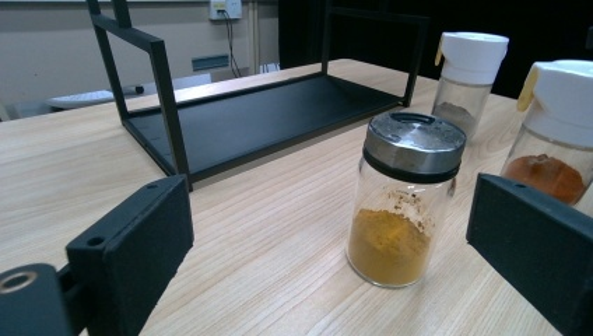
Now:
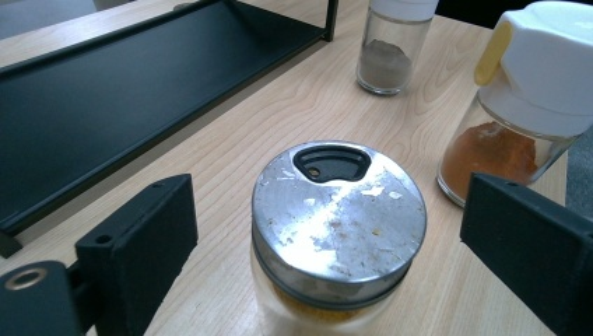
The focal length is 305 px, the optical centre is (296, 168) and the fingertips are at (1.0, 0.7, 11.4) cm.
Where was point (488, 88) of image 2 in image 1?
[528, 114]
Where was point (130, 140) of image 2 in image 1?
[261, 143]
